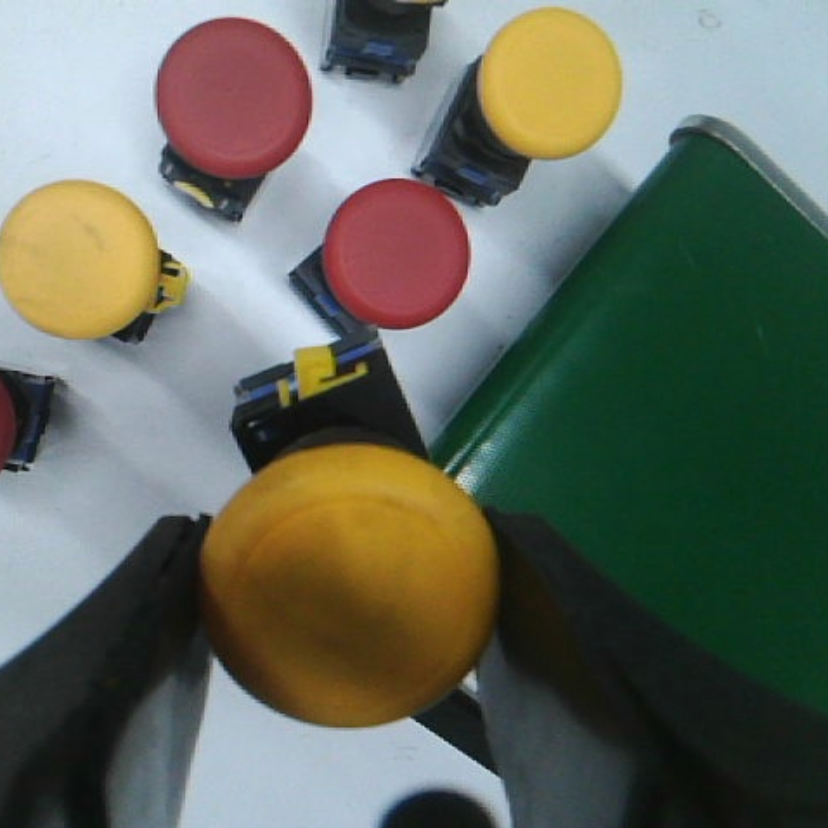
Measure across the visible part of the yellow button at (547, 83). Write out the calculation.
Real size ≈ 3.8 cm
Edges: (478, 83), (621, 83)
Size in the image = 621 − 478 = 143 px
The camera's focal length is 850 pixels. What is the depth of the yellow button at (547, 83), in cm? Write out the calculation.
Depth = focal length × real size ÷ size in the image = 850 × 3.8 ÷ 143 = 22.6 cm
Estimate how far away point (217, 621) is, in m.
0.107
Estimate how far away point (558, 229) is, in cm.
29.9
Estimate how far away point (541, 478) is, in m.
0.231
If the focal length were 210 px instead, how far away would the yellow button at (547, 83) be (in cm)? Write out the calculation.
Depth = focal length × real size ÷ size in the image = 210 × 3.8 ÷ 143 = 5.6 cm
